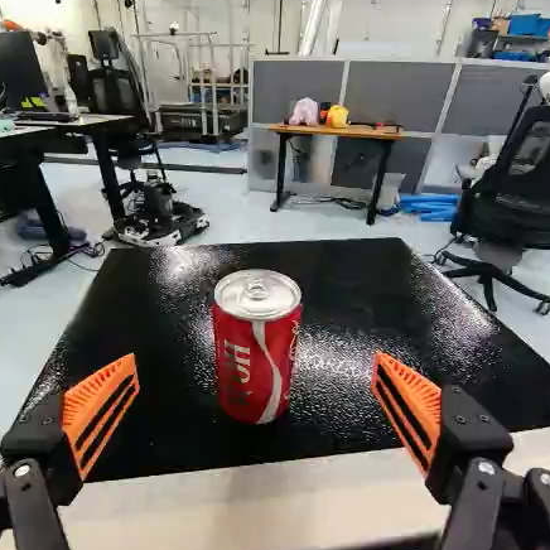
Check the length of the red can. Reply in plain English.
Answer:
My estimate is 11 cm.
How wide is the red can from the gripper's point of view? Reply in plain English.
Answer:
That'd be about 5 cm.
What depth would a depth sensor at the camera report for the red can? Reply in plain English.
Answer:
19 cm, roughly.
